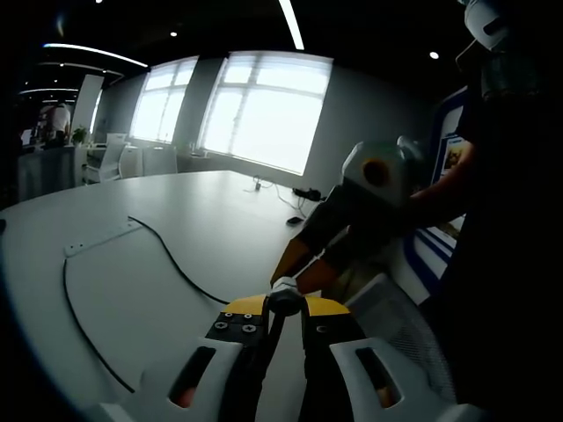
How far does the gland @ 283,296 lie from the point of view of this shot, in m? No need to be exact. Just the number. 0.10
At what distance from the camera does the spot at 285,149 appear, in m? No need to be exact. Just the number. 2.46
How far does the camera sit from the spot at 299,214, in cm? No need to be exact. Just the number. 113
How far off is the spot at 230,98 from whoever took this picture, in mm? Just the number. 2504
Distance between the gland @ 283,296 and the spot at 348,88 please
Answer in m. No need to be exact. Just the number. 2.69
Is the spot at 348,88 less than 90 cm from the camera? no
